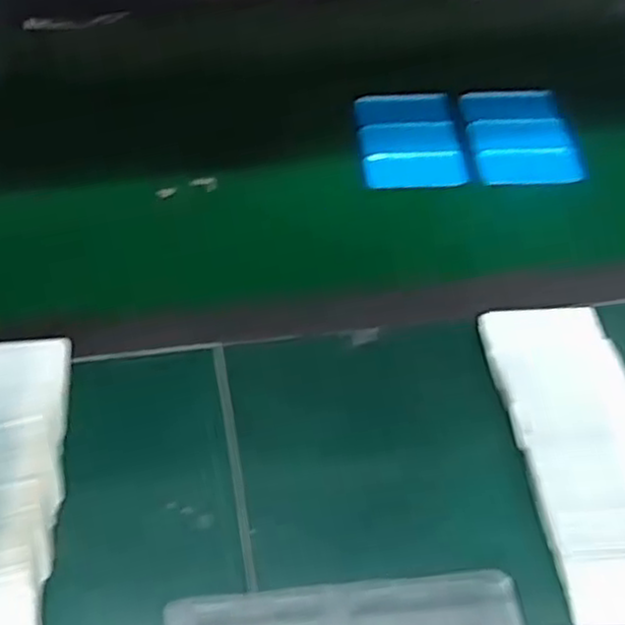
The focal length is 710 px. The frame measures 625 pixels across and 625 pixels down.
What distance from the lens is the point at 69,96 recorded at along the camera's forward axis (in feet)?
2.658

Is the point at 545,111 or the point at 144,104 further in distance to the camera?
the point at 144,104

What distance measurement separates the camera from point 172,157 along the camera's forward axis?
2.840ft

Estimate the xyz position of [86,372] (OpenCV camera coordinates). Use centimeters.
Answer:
(-16.4, 4.3, 49.8)

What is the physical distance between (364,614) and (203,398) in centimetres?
17.8

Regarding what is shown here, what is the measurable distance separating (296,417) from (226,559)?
0.107 m

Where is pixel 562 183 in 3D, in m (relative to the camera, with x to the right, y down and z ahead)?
(0.209, -0.109, 0.653)

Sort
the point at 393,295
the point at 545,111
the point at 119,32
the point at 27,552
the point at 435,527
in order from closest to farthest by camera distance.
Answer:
the point at 27,552 < the point at 435,527 < the point at 393,295 < the point at 545,111 < the point at 119,32

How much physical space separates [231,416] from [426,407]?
13.3cm

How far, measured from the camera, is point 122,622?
0.422m

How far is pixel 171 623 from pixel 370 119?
48.3 centimetres

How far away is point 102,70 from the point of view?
819 mm

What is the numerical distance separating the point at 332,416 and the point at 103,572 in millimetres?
184

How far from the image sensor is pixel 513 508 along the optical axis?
1.566ft

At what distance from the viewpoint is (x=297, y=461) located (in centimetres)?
48.9

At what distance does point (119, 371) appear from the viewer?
1.649 feet

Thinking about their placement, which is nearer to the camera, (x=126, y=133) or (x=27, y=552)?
(x=27, y=552)

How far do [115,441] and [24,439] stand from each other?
2.44 inches

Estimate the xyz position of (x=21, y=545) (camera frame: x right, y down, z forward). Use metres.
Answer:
(-0.182, 0.146, 0.421)

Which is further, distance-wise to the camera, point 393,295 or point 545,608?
point 393,295

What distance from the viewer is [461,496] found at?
482 millimetres

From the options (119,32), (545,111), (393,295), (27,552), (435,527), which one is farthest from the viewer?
(119,32)

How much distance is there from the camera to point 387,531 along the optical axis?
477mm
